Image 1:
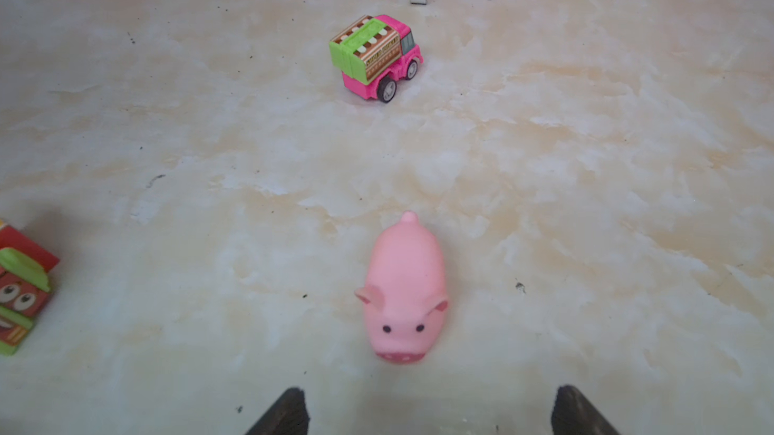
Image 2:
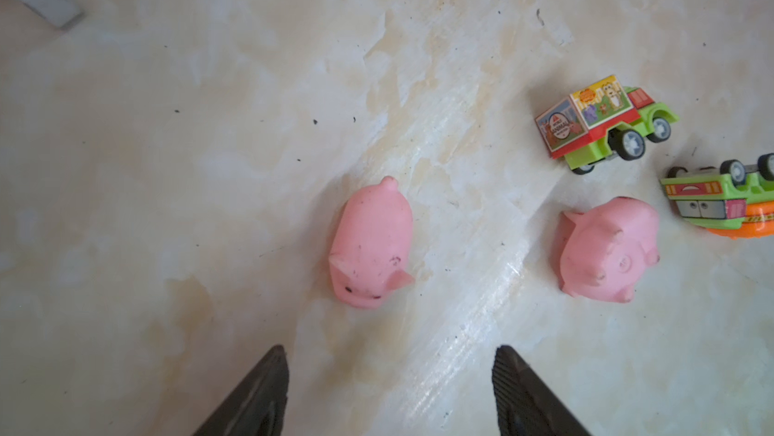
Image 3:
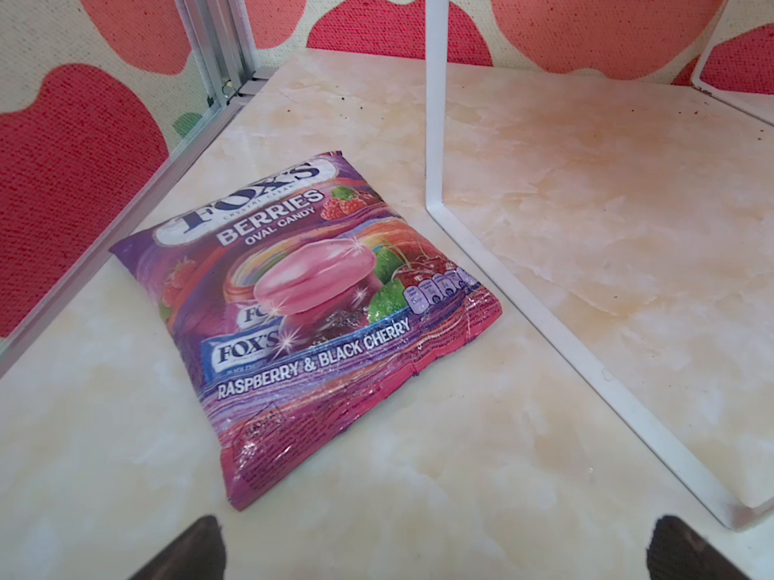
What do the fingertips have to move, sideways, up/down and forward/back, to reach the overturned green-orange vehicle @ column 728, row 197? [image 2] 16.2 cm to the right, 1.5 cm up and 6.6 cm forward to get there.
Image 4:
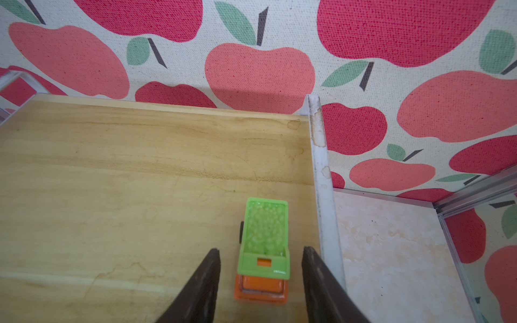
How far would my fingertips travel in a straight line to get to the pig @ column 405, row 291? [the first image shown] About 3.7 cm.
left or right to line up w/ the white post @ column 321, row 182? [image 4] Right!
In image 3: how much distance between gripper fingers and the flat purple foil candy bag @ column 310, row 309 About 10.8 cm straight-line.
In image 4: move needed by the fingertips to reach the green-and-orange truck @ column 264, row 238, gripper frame Move the gripper 0.3 cm to the right, 0.7 cm up and 0.5 cm forward.
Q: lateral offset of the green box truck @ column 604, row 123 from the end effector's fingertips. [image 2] That's 9.7 cm to the right.
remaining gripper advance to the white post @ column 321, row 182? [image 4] Looks like 3.5 cm.
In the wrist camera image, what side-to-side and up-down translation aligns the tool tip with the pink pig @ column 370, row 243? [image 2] Slide 0.7 cm to the left and 1.6 cm up.
